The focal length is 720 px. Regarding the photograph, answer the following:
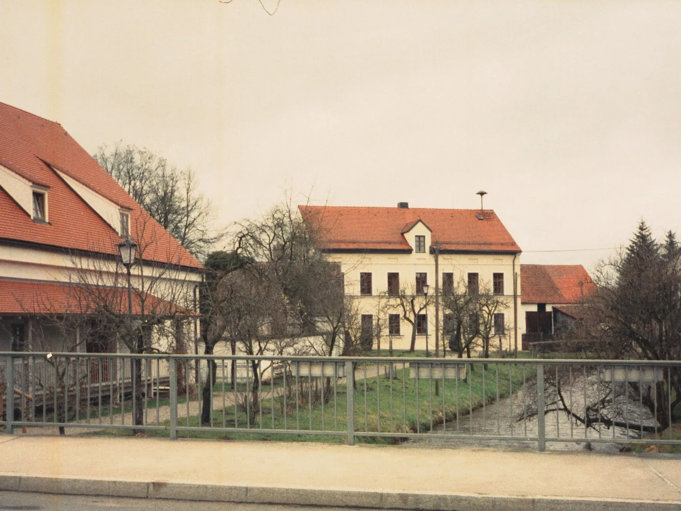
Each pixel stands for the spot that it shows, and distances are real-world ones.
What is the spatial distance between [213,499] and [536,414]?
589 centimetres

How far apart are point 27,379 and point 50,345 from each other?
985 cm

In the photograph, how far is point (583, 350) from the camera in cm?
2808

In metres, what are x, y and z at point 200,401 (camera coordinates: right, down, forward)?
(-1.88, 1.96, 9.61)

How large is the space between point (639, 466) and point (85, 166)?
3058 centimetres

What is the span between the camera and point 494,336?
4678 cm

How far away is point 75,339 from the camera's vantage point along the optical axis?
617 inches

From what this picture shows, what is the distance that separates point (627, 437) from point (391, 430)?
5.92m

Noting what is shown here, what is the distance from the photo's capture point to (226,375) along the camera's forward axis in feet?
69.8

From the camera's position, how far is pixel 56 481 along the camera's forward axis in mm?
7382

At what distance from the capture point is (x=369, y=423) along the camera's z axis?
58.4 feet

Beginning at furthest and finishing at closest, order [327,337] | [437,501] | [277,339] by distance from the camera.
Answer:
[327,337]
[277,339]
[437,501]

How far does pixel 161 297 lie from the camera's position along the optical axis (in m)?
16.7

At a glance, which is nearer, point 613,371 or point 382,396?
point 613,371

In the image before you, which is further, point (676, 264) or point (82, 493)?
point (676, 264)

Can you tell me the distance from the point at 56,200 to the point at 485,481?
2489cm

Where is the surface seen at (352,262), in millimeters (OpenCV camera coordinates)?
(1029, 548, 59588)

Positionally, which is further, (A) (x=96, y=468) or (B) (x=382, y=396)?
(B) (x=382, y=396)

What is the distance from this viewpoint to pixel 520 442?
38.2ft

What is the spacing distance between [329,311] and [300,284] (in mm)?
1417

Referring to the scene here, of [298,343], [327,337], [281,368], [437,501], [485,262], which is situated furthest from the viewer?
[485,262]

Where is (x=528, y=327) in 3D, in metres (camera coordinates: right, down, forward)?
(16.85, 6.45, 63.96)

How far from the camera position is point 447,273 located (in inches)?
2381
